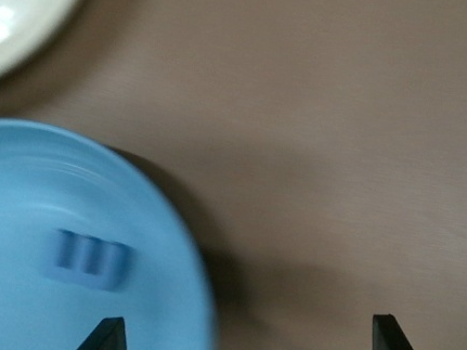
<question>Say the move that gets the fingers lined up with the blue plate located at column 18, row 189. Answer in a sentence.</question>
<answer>I'd say 118 millimeters to the left and 45 millimeters up.</answer>
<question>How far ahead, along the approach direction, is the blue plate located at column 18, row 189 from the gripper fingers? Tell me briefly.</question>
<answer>50 millimeters.</answer>
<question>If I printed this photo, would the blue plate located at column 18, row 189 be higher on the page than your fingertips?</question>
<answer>Yes.</answer>
